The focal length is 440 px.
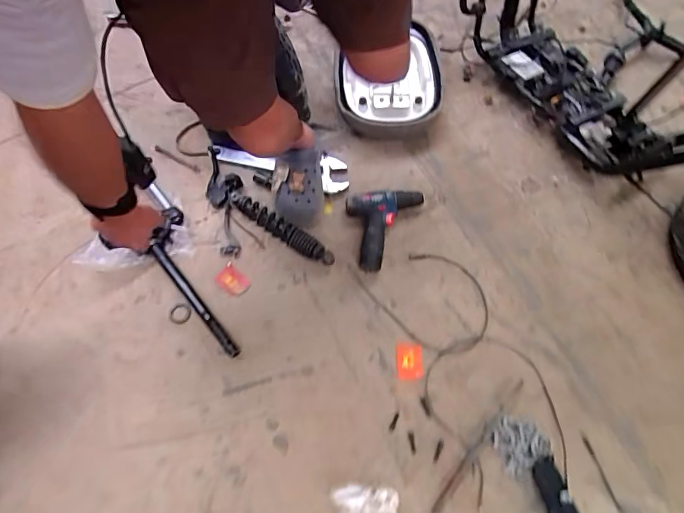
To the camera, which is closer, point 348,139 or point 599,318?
point 599,318

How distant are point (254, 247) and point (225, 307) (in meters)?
0.147

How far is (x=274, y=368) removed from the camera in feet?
2.901

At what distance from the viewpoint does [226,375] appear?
2.897 feet

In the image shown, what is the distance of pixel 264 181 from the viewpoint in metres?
1.046

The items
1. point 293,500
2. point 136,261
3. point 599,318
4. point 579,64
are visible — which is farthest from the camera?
point 579,64

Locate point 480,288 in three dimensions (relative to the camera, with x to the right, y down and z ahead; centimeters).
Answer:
(30.0, 6.8, 93.1)

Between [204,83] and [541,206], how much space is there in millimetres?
773

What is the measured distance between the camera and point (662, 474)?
0.752m

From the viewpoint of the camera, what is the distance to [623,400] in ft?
2.659

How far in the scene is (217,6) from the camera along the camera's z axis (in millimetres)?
547

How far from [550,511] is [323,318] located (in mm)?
537

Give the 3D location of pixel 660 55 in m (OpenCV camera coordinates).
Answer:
(0.891, -0.562, 1.175)

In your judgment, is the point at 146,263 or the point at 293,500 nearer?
the point at 293,500

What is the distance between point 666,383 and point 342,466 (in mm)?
644

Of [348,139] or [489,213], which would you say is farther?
[348,139]

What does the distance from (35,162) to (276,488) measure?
96.8 cm

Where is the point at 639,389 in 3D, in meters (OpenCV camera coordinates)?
(0.575, 0.257, 0.815)

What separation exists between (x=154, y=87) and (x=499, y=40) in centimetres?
92.9

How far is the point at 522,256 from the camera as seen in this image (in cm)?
95.5

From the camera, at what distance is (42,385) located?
0.898 m

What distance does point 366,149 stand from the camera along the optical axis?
1090 mm

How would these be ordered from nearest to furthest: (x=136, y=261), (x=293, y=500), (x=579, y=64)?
(x=293, y=500)
(x=136, y=261)
(x=579, y=64)
